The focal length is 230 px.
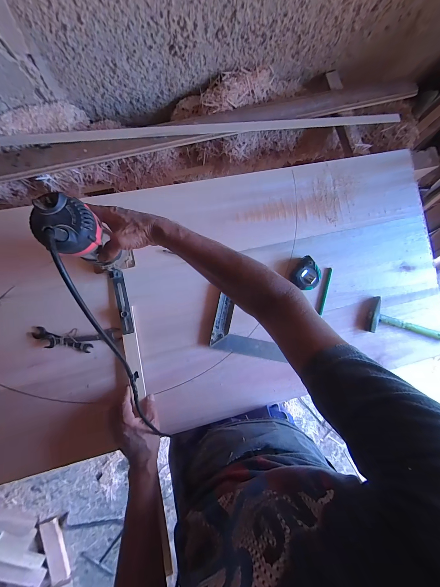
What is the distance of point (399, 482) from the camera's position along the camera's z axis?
16.6 cm

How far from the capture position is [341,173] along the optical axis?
595 mm

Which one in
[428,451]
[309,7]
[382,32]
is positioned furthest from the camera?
[382,32]

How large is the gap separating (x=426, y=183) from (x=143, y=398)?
1.262 meters

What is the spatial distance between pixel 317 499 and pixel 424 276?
642 millimetres

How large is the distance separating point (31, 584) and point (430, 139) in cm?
252.0

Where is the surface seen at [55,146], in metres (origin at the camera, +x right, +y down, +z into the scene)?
(-0.372, -0.332, 0.525)

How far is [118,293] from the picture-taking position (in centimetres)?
52.1

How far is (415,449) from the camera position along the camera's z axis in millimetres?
168

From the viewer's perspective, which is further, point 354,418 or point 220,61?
point 220,61

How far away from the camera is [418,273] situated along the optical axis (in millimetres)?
605

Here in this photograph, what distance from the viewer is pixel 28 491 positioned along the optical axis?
111.3 centimetres

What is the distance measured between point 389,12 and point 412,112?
1.177ft

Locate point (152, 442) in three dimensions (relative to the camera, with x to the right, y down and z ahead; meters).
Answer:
(-0.131, 0.287, 0.449)

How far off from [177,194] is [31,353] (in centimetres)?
47.6

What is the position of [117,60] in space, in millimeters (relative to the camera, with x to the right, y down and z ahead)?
(-211, -479, 478)

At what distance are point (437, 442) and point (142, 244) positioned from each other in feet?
1.294

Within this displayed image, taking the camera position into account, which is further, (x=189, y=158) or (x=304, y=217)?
(x=189, y=158)

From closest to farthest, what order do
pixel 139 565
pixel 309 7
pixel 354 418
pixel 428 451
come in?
pixel 428 451
pixel 354 418
pixel 139 565
pixel 309 7

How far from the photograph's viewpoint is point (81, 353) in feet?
1.675

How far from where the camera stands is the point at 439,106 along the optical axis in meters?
0.725

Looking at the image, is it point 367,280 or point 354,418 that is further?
point 367,280

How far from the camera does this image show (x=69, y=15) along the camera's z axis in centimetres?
39.4
